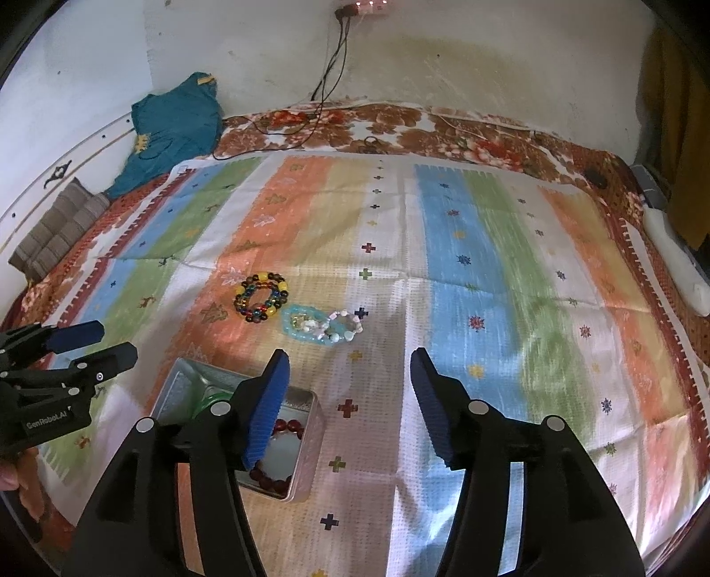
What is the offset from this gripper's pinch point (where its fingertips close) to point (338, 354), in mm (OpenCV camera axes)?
(-18, 33, 159)

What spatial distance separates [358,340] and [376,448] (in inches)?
4.79

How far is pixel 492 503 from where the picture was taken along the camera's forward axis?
1.55 inches

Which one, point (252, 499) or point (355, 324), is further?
point (355, 324)

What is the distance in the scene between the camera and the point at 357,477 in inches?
7.65

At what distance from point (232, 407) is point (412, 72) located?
99.0 centimetres

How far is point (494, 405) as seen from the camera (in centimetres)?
23.9

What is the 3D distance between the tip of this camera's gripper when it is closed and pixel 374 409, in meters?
0.14

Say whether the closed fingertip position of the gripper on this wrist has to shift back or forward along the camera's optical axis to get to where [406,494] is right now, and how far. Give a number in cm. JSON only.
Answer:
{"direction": "forward", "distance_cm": 5.0}

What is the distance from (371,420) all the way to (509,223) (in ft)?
1.41

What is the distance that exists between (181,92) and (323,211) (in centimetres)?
96.0

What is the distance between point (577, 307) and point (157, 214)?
0.85 meters

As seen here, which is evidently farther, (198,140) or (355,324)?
(198,140)

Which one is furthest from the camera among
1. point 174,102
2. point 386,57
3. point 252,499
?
point 174,102

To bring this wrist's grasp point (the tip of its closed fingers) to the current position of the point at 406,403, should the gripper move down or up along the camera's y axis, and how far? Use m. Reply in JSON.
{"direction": "down", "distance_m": 0.070}

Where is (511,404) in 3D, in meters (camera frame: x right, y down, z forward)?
(0.167, 0.121, 0.237)

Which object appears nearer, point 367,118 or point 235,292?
point 235,292

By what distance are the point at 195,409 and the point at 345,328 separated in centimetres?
19.2

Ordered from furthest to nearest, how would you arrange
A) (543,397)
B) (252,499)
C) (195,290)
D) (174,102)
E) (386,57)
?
(174,102) → (386,57) → (195,290) → (543,397) → (252,499)

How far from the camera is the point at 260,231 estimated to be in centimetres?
43.1

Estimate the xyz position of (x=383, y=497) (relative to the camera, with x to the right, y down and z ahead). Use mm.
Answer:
(24, 172, 179)

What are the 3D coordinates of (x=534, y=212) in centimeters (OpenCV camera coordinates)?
(38.9, -16.8, 48.1)

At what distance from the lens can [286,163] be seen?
59.5cm

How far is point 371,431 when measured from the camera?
226 mm

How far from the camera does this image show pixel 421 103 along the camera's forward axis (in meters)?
0.75

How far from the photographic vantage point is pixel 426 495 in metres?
0.18

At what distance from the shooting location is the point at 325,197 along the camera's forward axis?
48.9 centimetres
